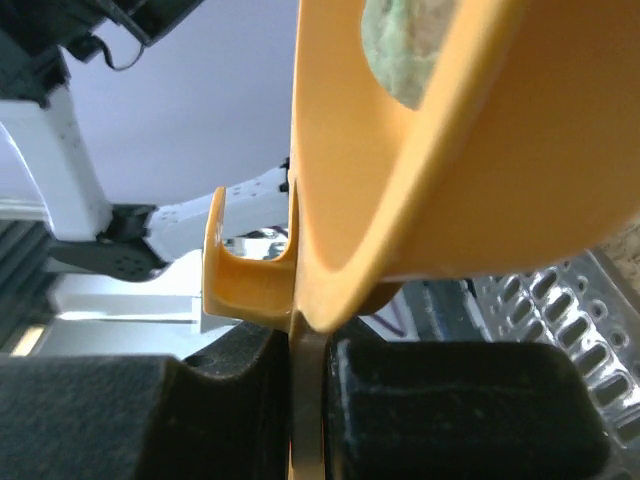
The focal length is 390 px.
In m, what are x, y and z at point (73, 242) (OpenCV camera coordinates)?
(-0.318, 0.007, 0.488)

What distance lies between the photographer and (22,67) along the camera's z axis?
1.149 ft

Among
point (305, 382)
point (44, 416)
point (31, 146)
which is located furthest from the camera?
point (31, 146)

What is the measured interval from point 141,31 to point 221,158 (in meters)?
0.511

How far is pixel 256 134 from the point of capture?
761mm

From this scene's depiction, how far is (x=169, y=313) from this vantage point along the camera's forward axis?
3211 millimetres

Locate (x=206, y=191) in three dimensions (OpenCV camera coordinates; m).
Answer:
(-0.258, -0.098, 0.839)

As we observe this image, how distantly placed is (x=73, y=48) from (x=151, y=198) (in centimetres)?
50.9

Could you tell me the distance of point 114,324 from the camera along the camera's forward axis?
3124mm

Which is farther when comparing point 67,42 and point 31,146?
point 31,146

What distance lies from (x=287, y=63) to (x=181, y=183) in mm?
334

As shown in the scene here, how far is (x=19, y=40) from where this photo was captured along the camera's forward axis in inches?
13.21

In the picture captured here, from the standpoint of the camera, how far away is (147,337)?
3.006 m

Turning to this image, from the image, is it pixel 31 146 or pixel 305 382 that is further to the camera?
pixel 31 146

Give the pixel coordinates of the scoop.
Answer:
(450,170)

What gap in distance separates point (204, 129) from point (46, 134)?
0.361m

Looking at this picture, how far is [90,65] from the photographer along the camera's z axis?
0.651 meters

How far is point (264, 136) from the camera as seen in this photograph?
2.507 ft
